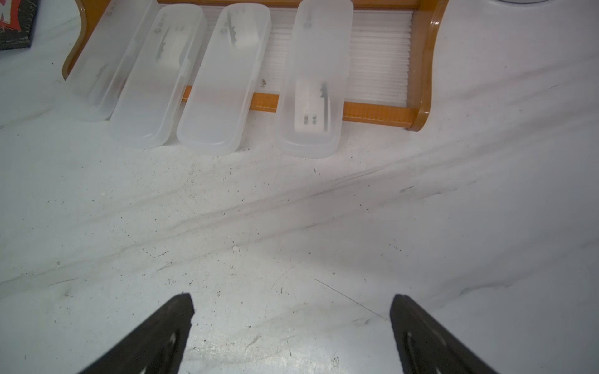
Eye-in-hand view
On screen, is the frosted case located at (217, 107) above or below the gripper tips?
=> above
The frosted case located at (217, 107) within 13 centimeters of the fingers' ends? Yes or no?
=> no
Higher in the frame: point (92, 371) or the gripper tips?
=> the gripper tips
